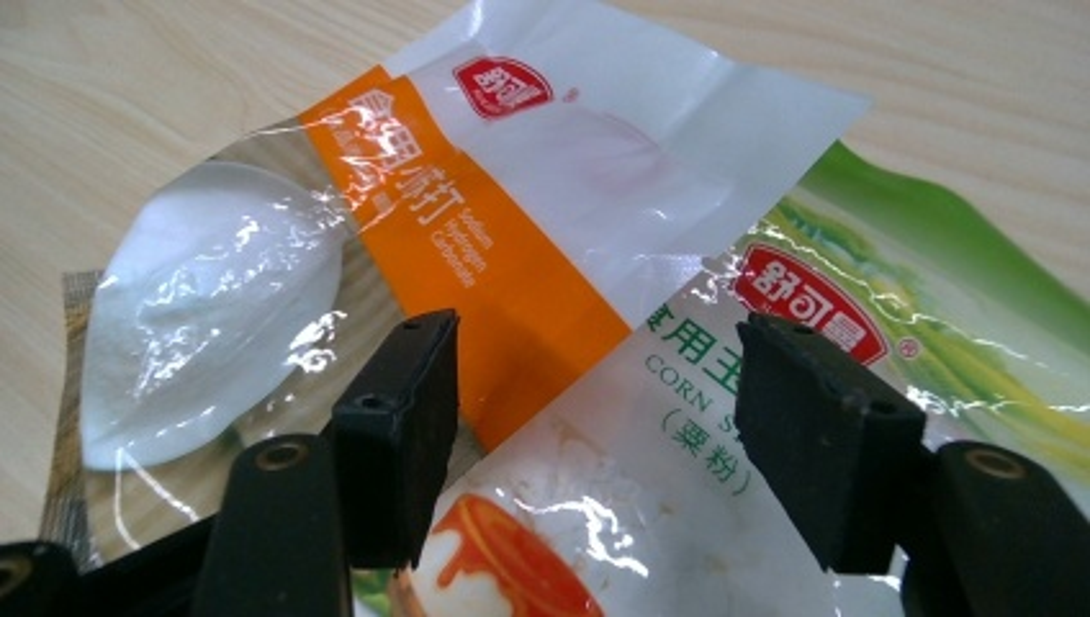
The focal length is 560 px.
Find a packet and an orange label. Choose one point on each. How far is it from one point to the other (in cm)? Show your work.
Packet: at (553, 155), depth: about 14.5 cm
Orange label: at (464, 253), depth: about 13.1 cm
Difference across the image: about 3.4 cm
Depth difference = 14.5 - 13.1 = 1.4 cm
Distance = sqrt(difference across the image^2 + depth difference^2) = sqrt(3.4^2 + 1.4^2) = 3.7 cm
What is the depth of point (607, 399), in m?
0.123
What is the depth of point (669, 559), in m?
0.109
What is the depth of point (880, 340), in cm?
14.0
